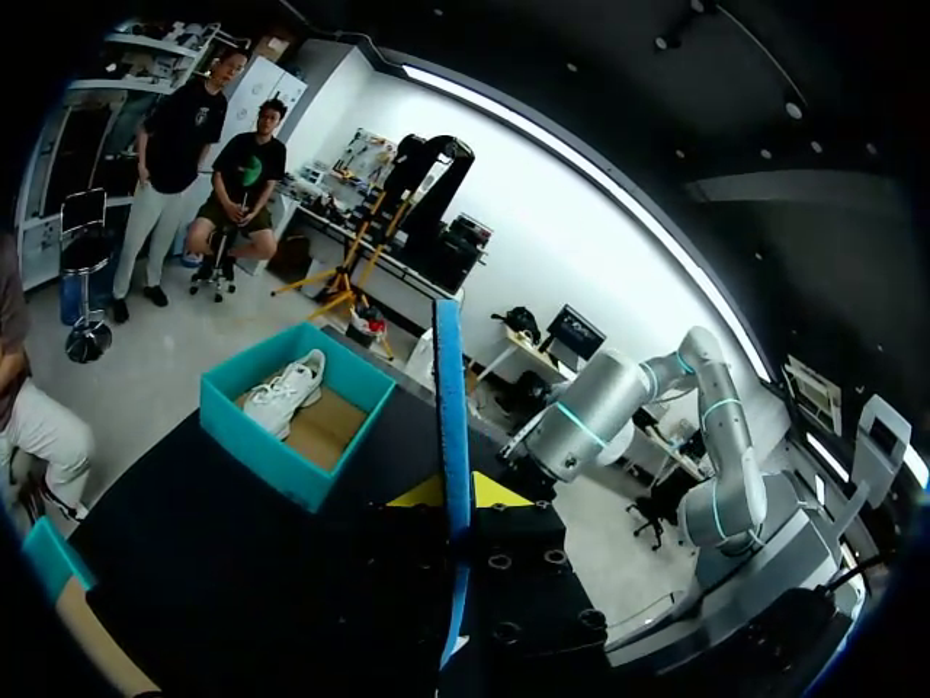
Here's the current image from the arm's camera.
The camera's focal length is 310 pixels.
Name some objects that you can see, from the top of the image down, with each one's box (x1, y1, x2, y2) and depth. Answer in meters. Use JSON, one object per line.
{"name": "yellow tripod", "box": [270, 192, 410, 361], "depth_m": 2.654}
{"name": "black stool", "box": [189, 225, 238, 302], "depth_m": 1.817}
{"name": "black computer monitor", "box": [548, 305, 606, 361], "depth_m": 3.037}
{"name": "teal shoe box", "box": [201, 323, 395, 512], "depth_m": 0.770}
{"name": "white sneaker", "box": [244, 349, 326, 439], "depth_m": 0.528}
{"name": "black office chair", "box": [626, 496, 664, 551], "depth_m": 2.607}

